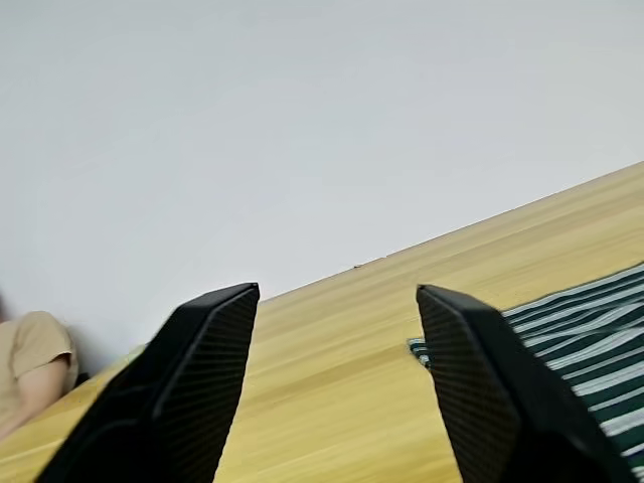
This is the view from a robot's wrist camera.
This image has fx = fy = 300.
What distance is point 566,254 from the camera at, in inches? 16.8
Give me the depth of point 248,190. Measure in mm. 711
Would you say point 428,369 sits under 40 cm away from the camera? Yes
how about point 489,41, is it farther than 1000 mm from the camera No
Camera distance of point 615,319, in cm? 27.1
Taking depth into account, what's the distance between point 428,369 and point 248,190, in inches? 22.4
